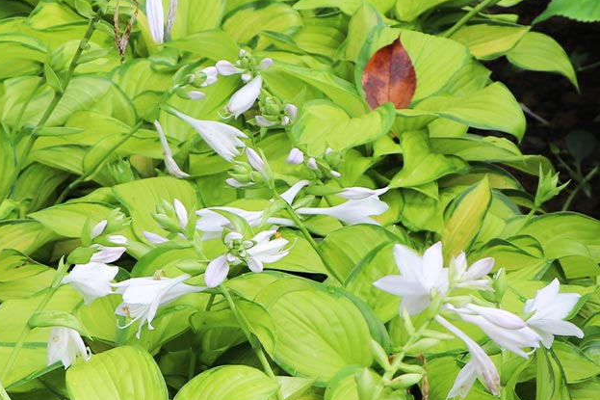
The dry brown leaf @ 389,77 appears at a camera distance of 5.6 ft.
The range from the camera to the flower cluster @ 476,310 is 3.8 ft.
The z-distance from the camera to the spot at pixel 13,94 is 5.7 ft.
